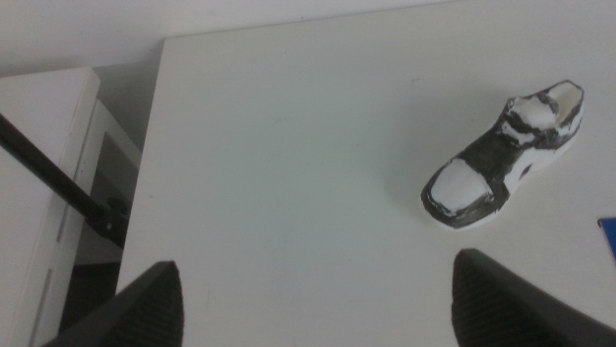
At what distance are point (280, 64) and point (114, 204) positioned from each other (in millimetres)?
245

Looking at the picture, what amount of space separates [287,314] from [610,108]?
0.355 meters

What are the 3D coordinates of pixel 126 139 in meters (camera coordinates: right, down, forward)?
(-0.255, -0.048, 0.629)

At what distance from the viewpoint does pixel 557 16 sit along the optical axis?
19.79 inches

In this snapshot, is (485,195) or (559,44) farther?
(559,44)

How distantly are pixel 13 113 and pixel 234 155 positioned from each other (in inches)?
11.42

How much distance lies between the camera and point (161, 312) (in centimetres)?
10.2

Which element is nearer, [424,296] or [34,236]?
[424,296]

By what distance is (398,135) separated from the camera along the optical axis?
17.36 inches

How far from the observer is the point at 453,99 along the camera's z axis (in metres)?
0.456

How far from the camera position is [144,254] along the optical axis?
406 mm

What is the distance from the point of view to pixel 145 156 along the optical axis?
1.545ft

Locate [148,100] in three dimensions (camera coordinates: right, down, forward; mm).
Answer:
(-235, -108, 655)

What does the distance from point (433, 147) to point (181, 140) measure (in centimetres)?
26.0

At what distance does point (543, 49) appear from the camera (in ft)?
1.564

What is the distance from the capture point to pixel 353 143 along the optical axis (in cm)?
44.3

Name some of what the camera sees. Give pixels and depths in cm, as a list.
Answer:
- shoe (504, 152): 34.8 cm
- white cabinet (20, 212): 43.9 cm

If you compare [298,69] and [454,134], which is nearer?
[454,134]
